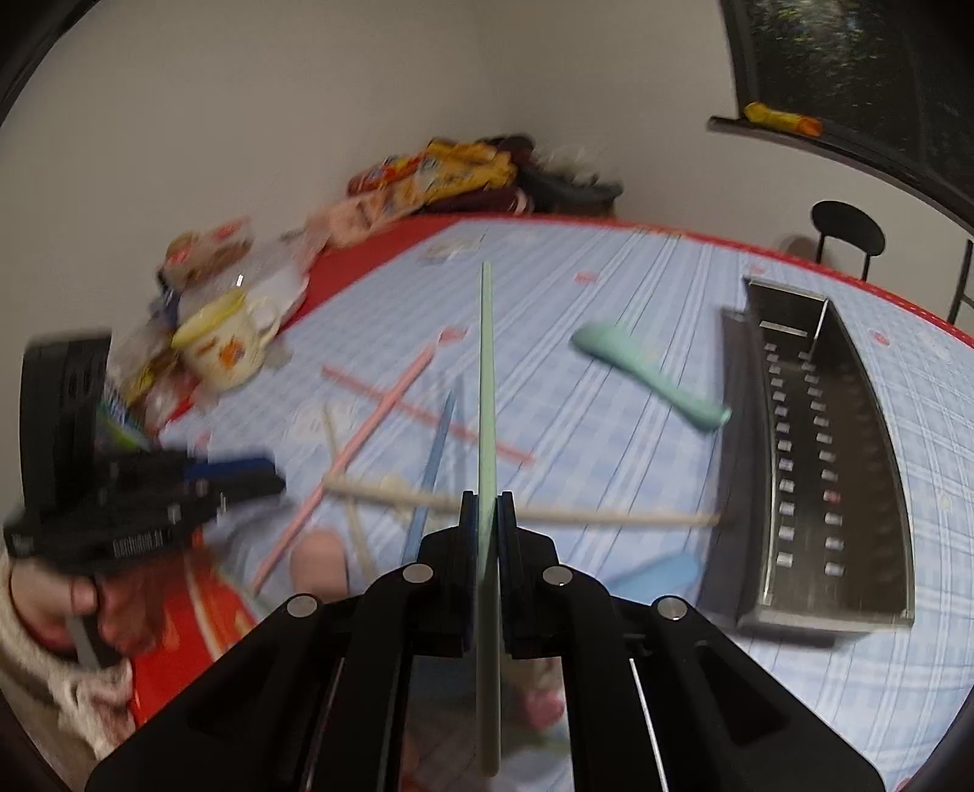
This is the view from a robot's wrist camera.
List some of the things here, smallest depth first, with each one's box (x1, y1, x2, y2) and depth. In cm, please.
beige chopstick: [323, 405, 379, 581]; 18.5 cm
blue chopstick: [402, 391, 456, 565]; 19.6 cm
pink chopstick: [251, 344, 436, 593]; 23.6 cm
green plastic spoon: [571, 322, 732, 431]; 26.4 cm
yellow mug: [171, 288, 280, 392]; 31.0 cm
pink chopstick: [323, 365, 534, 465]; 31.4 cm
clear plastic bag: [178, 232, 323, 323]; 40.8 cm

